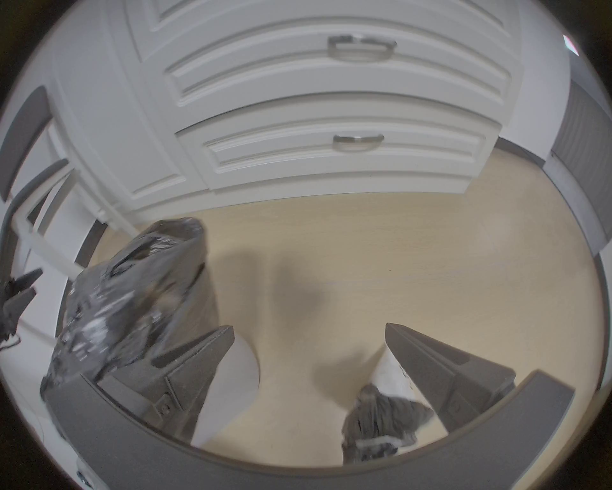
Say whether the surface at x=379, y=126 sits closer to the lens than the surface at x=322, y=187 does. yes
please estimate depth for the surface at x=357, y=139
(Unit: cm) 30.1
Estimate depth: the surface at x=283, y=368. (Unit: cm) 24.9
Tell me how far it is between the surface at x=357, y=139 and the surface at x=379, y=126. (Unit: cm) 5.3
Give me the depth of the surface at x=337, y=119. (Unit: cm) 27.1
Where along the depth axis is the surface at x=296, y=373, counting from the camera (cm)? 24.3
